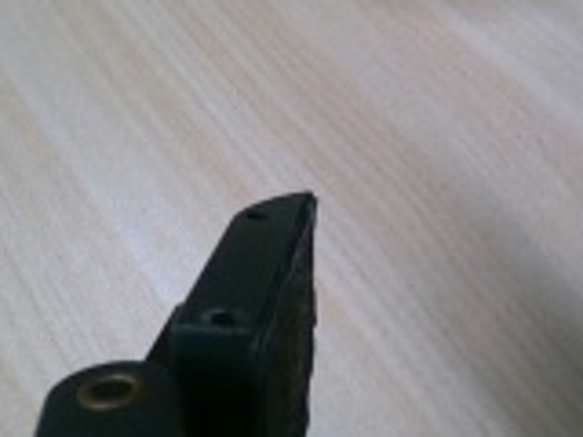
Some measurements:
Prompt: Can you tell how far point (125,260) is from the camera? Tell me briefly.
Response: The z-distance from the camera to point (125,260) is 17.1cm.

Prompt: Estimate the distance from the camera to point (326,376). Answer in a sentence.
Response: As far as I can tell, point (326,376) is 14.7cm from the camera.

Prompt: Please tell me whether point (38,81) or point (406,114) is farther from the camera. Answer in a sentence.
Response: Measured from the camera, the farther of point (38,81) and point (406,114) is point (38,81).

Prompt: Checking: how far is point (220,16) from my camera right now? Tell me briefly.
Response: Point (220,16) sits 18.0cm from the camera.

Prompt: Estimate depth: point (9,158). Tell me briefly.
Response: The camera sees point (9,158) at a depth of 19.1cm.

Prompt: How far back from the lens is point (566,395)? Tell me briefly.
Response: The camera is separated from point (566,395) by 13.0cm.

